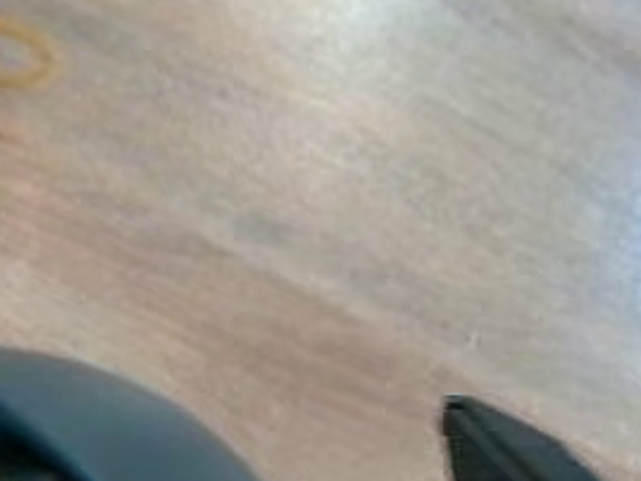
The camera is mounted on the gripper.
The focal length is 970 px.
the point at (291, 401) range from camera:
23.2 centimeters
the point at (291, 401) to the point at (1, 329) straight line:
7.3 centimeters
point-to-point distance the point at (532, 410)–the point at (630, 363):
3.7 centimeters
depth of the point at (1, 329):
22.8 centimeters
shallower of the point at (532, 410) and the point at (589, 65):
the point at (532, 410)
